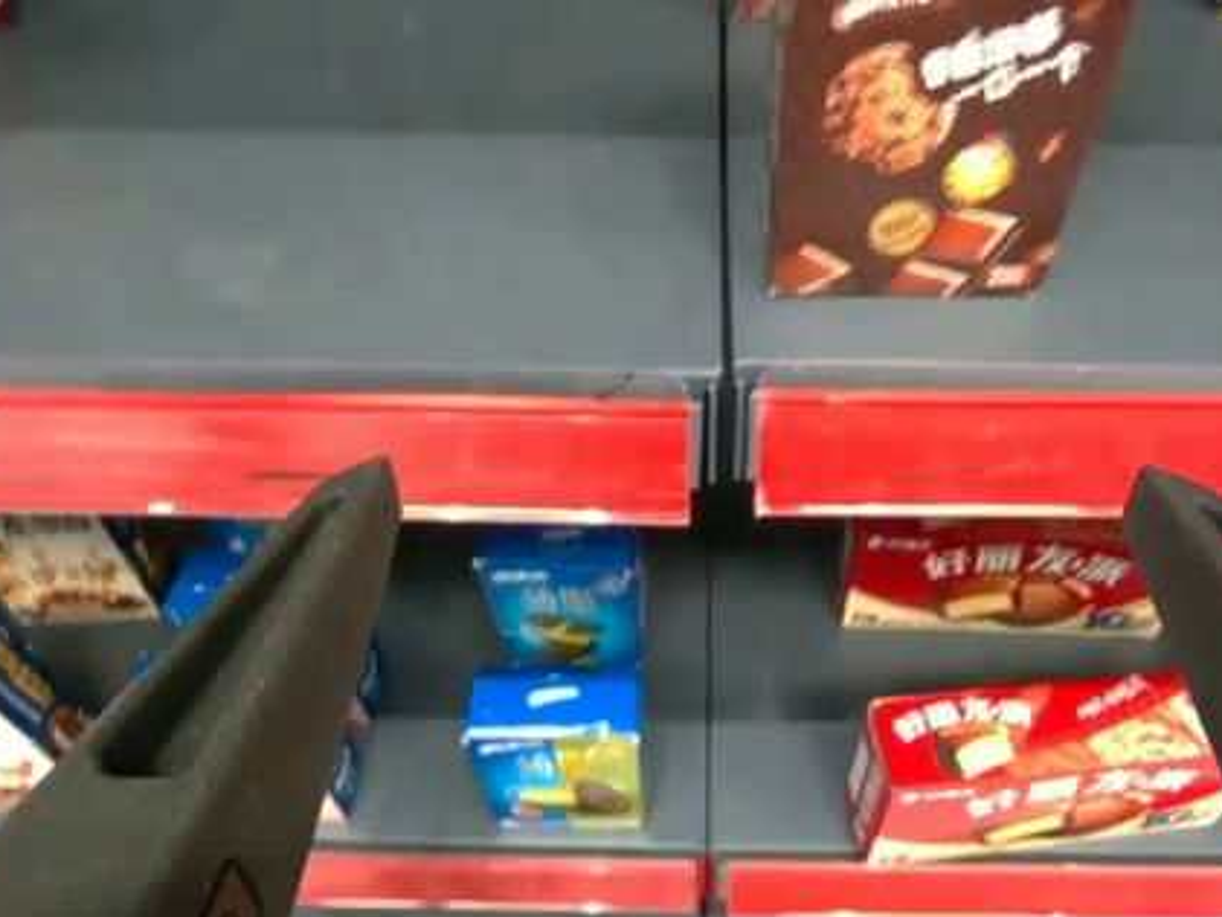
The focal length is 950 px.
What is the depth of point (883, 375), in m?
0.31
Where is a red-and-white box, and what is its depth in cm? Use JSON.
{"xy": [1043, 764], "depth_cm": 57.8}
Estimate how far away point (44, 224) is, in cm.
34.2
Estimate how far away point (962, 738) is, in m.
0.59
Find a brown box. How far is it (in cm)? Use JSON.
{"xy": [941, 91], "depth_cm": 27.0}
